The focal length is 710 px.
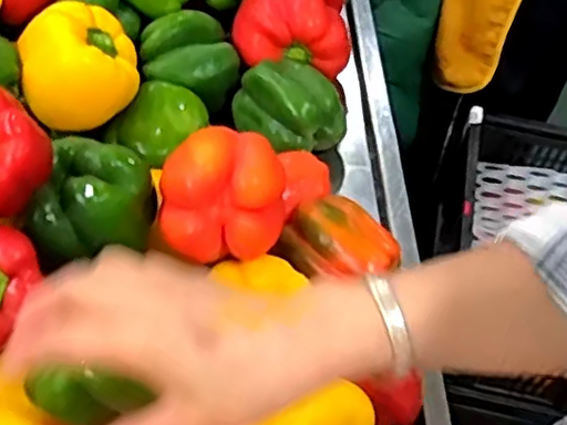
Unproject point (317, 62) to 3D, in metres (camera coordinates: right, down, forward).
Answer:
(0.033, -0.147, 0.692)

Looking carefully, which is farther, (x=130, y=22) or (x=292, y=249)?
(x=130, y=22)

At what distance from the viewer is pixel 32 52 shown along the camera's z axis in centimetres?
56.1

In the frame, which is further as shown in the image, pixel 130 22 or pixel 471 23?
pixel 471 23

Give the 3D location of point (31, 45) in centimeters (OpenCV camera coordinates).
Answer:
(-20.0, -13.2, 55.9)

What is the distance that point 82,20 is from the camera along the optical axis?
59.1 centimetres

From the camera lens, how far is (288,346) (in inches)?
12.41

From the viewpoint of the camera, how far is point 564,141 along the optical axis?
1.07 meters

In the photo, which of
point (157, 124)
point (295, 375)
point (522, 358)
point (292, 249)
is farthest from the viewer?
point (157, 124)

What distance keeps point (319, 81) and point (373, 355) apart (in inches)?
15.34

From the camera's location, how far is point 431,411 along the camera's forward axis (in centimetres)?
52.5

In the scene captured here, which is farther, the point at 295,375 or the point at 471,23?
the point at 471,23

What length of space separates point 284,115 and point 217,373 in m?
0.37

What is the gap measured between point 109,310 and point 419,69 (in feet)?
2.96

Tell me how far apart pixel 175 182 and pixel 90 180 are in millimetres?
58

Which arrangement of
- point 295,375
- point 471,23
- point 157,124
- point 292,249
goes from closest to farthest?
point 295,375 < point 292,249 < point 157,124 < point 471,23

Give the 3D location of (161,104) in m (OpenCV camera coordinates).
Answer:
(-0.110, -0.097, 0.634)

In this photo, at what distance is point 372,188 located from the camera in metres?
0.69

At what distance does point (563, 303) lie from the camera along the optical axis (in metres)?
0.35

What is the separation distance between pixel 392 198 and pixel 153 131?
0.736 feet

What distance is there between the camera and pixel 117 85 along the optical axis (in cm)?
58.4

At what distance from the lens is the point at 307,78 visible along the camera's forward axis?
26.07 inches

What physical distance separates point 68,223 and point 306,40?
0.31 meters
